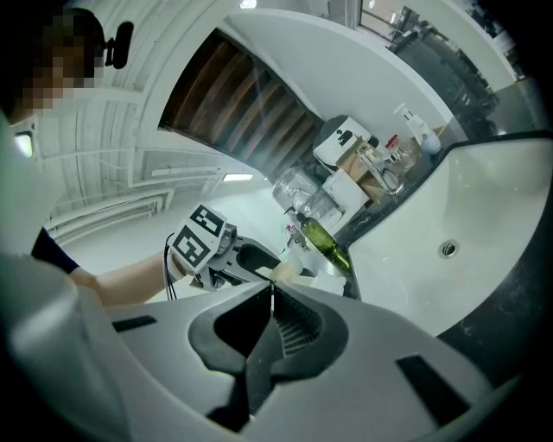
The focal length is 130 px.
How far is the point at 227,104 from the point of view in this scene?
50.33 inches

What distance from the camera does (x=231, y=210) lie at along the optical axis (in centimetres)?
307.6

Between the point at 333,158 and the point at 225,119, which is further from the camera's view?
the point at 225,119

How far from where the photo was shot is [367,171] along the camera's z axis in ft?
2.79

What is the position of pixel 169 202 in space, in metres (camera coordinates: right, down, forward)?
(-1.804, -0.266, 1.867)

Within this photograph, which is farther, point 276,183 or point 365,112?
point 276,183

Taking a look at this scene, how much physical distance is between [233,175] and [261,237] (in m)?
1.67

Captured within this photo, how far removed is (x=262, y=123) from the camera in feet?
5.41

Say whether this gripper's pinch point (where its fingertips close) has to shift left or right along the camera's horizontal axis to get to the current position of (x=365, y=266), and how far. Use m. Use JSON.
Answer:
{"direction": "right", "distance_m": 0.192}

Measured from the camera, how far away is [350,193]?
92.4 cm

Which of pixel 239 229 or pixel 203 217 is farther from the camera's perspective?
pixel 239 229

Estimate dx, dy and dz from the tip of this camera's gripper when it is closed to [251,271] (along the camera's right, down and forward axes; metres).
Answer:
(-0.033, 0.037, 0.102)

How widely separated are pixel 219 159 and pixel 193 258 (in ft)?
9.70

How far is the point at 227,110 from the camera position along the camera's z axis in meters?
1.31

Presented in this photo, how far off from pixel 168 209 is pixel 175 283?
1312mm

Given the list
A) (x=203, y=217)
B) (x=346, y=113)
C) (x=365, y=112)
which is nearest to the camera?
(x=203, y=217)

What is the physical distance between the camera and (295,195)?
1.45m

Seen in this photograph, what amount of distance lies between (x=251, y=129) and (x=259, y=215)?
7.836ft

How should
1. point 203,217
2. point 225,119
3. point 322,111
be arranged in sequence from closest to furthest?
point 203,217 < point 225,119 < point 322,111

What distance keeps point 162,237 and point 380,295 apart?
2396 millimetres

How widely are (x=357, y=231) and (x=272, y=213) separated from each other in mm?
3933

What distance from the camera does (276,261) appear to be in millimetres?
264

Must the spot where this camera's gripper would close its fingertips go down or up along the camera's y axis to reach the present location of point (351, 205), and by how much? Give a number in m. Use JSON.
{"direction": "up", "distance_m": 0.155}

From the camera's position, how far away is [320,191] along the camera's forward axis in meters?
1.35

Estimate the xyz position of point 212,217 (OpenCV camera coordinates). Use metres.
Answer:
(-0.107, -0.002, 0.207)

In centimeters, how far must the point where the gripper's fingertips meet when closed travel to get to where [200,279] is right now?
14.9

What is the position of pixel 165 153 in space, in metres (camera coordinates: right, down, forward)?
(-1.657, -0.977, 1.500)
